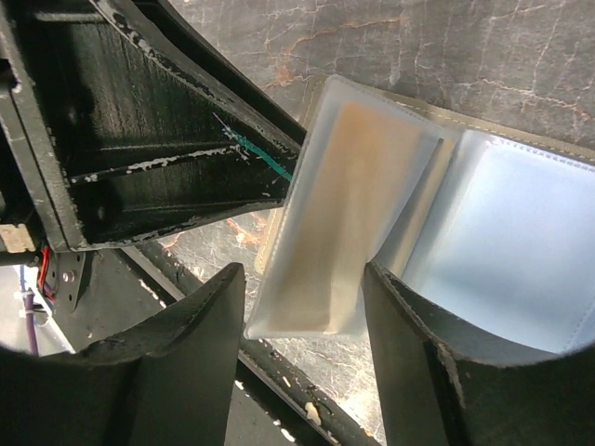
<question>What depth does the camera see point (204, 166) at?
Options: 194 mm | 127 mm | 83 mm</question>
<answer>127 mm</answer>
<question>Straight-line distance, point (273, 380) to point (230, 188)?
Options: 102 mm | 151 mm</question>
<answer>151 mm</answer>
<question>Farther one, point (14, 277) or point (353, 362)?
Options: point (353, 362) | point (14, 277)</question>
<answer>point (14, 277)</answer>
